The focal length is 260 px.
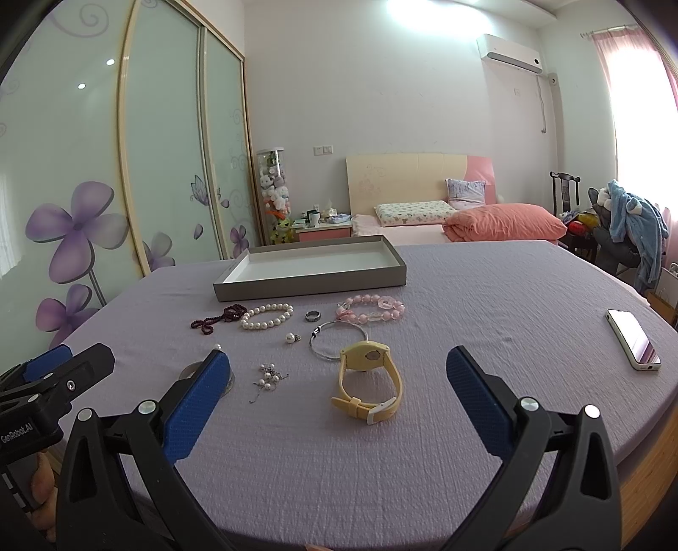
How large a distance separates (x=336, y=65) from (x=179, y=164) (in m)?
1.79

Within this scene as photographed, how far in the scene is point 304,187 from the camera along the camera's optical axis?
2358 mm

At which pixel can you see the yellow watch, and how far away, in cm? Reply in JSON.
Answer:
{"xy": [368, 383], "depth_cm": 23.9}

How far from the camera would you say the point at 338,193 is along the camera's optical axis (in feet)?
7.80

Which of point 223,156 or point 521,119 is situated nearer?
point 223,156

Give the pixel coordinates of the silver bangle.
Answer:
[337, 344]

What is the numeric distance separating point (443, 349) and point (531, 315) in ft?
0.53

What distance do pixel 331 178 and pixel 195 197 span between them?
1.32 meters

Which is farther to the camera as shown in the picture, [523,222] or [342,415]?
[523,222]

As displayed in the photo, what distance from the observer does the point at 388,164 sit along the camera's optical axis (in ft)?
7.25

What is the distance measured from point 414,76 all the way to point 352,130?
880 millimetres

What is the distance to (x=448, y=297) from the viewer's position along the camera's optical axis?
1.222 feet

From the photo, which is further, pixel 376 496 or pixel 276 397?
pixel 276 397

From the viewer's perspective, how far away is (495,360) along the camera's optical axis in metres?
0.24

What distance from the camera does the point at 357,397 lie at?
224mm

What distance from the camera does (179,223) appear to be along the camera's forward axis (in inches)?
47.18

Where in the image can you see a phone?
(634, 339)

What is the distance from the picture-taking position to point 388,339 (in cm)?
30.0

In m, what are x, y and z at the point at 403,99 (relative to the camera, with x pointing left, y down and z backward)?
(-0.617, -1.663, -2.018)

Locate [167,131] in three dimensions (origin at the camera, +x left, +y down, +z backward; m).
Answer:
(0.903, -0.762, -1.005)
